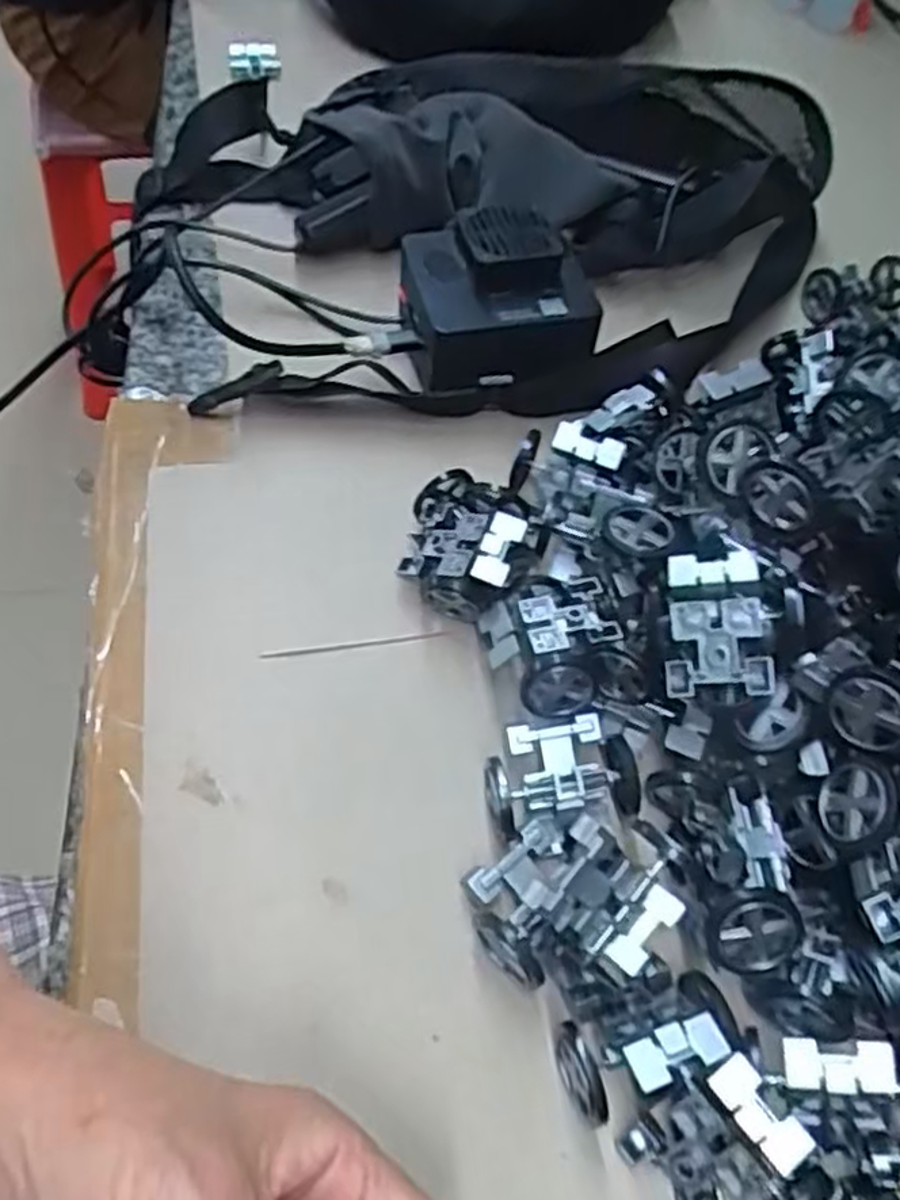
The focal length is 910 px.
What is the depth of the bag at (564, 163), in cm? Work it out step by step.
Opposite edges: (135, 206), (815, 206)
True span: about 34.2 cm
Span in pixels = 815 - 135 = 680 px
Distance from the camera = focal length * true span / span in pixels = 910 * 34.2 / 680 = 45.8 cm
